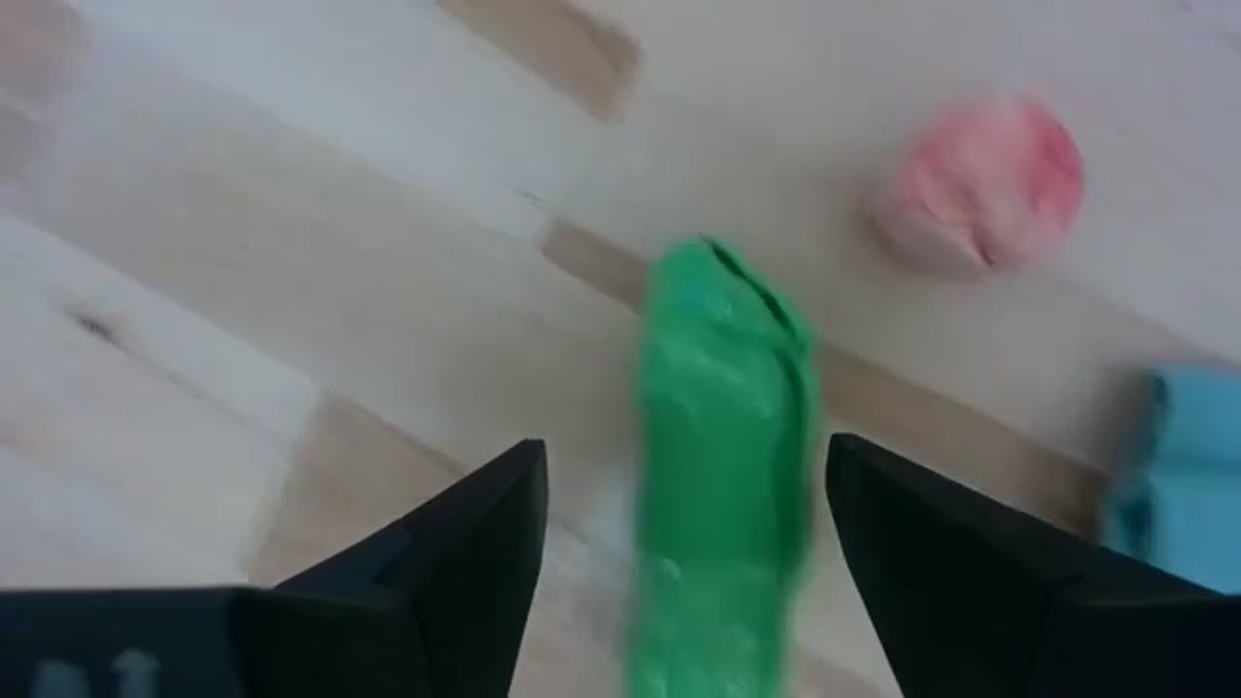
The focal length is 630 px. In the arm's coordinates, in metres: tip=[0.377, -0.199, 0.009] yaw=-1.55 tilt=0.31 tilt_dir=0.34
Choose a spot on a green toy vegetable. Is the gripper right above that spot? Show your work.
Green toy vegetable: pixel (722, 456)
Where the gripper would land: (684, 465)
Offset right in the picture ~ 0.006 m
Offset up in the picture ~ 0.005 m
Picture right, in the arm's axes = (cos(yaw), sin(yaw)) = (cos(-1.55), sin(-1.55)) = (0.021, -1.000)
Picture up, in the arm's axes = (-sin(yaw), cos(yaw)) = (1.000, 0.021)
Move = offset right * picture right + offset up * picture up = 0.006 * (0.021, -1.000) + 0.005 * (1.000, 0.021) = (0.005, -0.006) m
Target = tip + move = (0.377, -0.199) + (0.005, -0.006) = (0.382, -0.205) m
Distance to move = sqrt(0.005**2 + (-0.006)**2) = 0.008 m
Lined up (within 0.02 m)? 0.008 < 0.02, so yes
